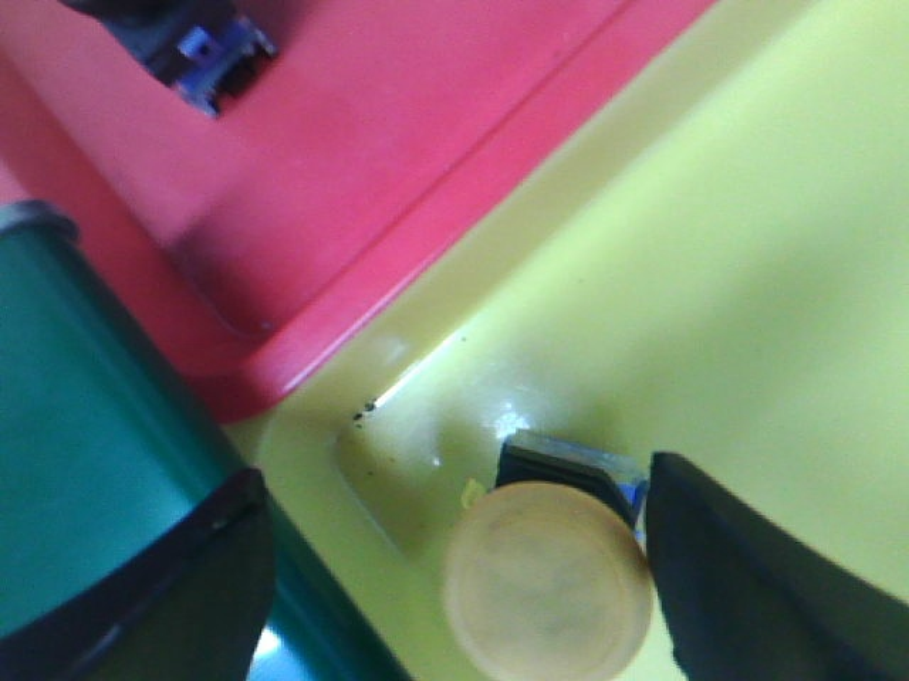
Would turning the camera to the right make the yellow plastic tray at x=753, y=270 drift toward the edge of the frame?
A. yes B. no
B
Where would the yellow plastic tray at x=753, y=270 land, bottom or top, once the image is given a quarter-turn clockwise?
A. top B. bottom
B
